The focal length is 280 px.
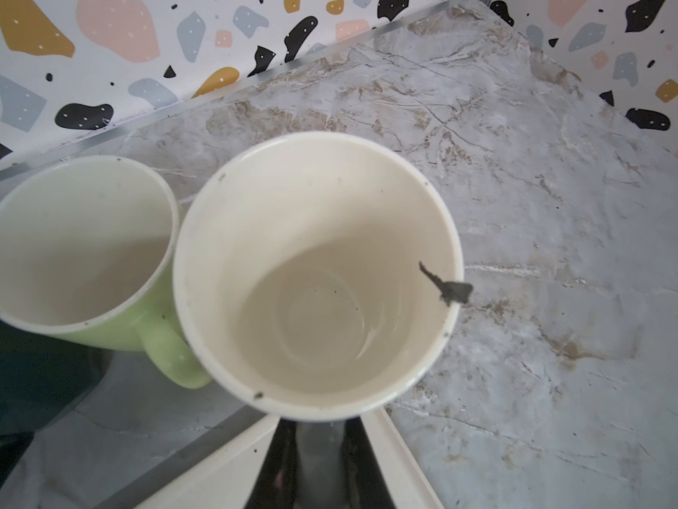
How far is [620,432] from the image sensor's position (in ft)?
0.695

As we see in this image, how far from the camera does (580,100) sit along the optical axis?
363 millimetres

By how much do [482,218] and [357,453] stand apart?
0.256 m

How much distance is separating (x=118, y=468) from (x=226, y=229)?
7.15 inches

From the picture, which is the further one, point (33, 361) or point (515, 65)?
point (515, 65)

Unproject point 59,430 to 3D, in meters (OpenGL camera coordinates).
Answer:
(-0.182, -0.107, -0.171)

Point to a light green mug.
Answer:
[72, 247]

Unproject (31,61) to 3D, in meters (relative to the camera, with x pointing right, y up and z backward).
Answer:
(-0.257, 0.150, -0.231)

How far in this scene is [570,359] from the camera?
0.230 meters

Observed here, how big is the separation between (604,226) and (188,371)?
0.368 m

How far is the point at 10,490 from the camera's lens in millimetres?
156

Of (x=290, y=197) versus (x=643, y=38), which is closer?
(x=290, y=197)

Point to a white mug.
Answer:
[320,272]

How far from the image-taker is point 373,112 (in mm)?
320

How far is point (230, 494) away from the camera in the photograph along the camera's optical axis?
0.166 m

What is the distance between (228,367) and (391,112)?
1.044 feet

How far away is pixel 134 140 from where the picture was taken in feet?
0.892

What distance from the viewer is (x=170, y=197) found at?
131 millimetres

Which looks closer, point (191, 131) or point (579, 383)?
point (579, 383)
